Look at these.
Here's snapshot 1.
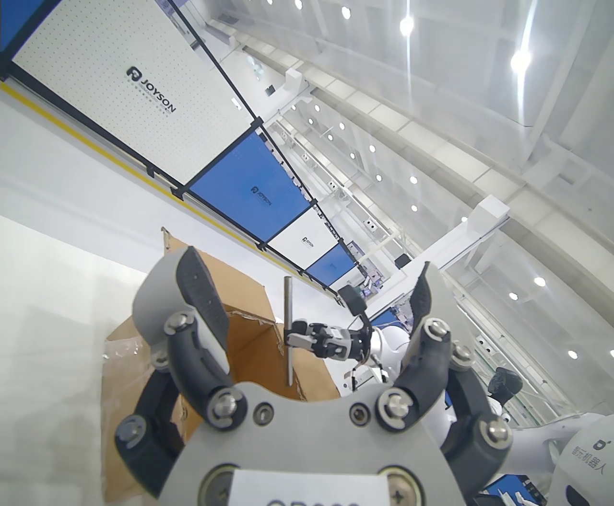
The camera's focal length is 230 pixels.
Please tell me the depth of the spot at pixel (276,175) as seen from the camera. 111.4 inches
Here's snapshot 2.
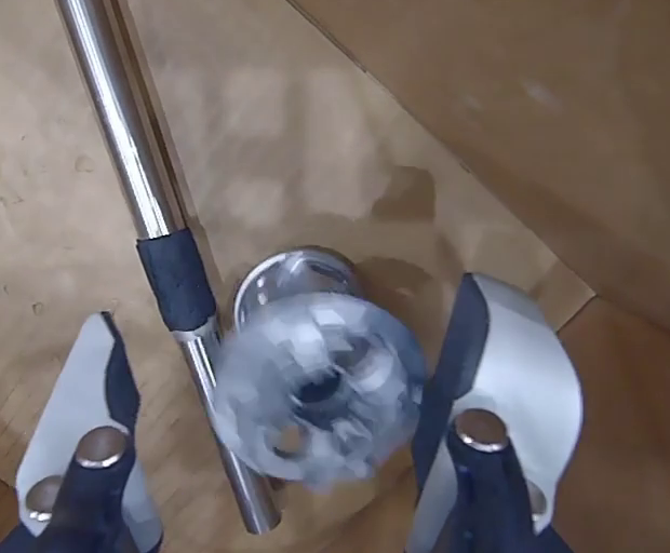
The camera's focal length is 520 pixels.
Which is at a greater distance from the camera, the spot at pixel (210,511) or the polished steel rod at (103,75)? the spot at pixel (210,511)
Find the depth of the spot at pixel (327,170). 7.1 inches
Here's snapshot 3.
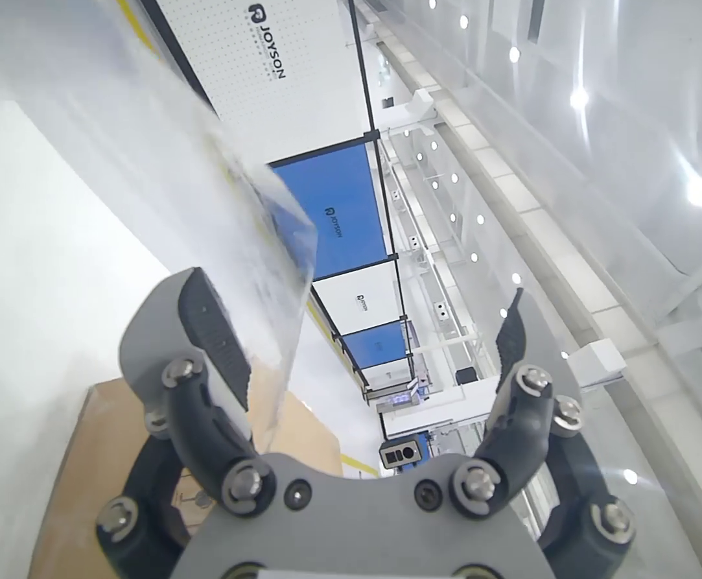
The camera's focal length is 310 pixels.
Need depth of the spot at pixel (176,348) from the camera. 3.3 inches
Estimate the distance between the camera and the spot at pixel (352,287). 147.1 inches
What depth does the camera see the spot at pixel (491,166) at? 235.0 inches
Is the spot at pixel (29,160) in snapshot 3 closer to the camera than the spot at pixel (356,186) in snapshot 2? no
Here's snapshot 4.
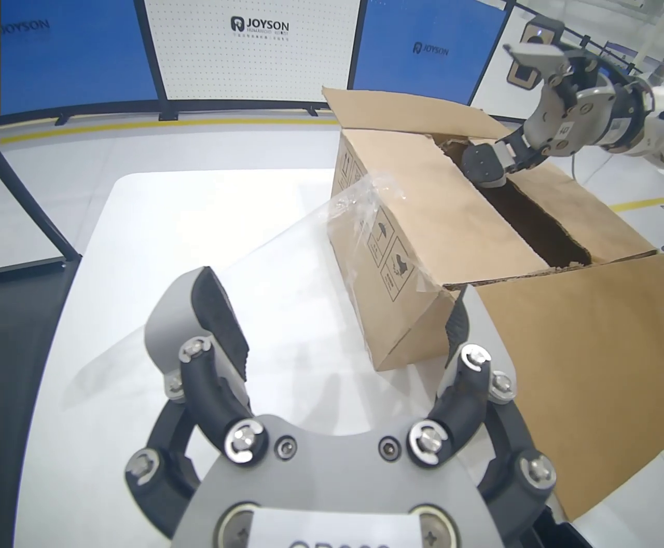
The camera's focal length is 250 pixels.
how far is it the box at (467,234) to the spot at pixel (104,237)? 18.1 inches
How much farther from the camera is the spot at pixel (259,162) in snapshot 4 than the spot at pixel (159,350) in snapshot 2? 57.2 inches
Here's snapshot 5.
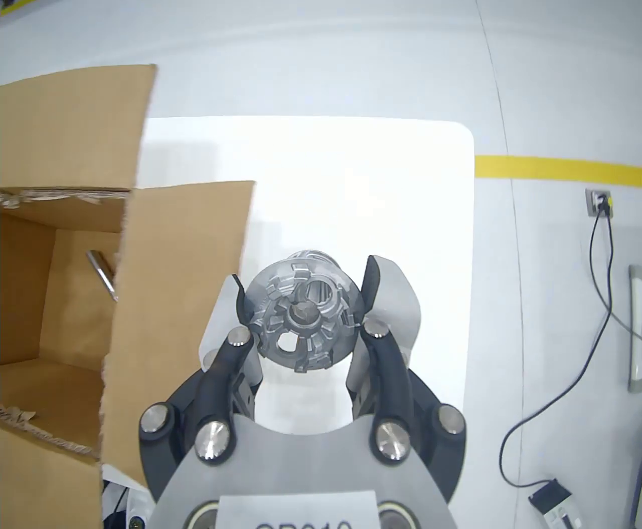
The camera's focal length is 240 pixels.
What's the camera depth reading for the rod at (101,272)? 14.0 inches
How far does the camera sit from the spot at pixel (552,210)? 38.1 inches
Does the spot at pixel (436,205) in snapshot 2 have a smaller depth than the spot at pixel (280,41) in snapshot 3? yes
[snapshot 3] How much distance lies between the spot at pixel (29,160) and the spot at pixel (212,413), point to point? 15.1 inches
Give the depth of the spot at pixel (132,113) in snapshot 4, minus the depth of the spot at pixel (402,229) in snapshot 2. 63.9 inches
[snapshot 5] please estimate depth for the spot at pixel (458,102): 39.8 inches
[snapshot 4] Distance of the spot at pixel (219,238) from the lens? 14.6 inches
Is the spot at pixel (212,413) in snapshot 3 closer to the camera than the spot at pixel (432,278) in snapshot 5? yes
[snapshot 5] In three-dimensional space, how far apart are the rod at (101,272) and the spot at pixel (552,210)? 58.2 inches
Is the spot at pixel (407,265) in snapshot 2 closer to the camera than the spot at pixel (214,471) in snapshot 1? no
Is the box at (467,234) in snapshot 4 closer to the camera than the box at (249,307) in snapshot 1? yes
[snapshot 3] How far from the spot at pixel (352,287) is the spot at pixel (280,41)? 98.5 inches
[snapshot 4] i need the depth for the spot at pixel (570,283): 6.8 inches
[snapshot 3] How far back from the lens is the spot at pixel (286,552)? 2.1 inches
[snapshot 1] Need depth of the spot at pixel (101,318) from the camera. 15.5 inches
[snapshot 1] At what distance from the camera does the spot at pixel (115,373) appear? 12.6 inches
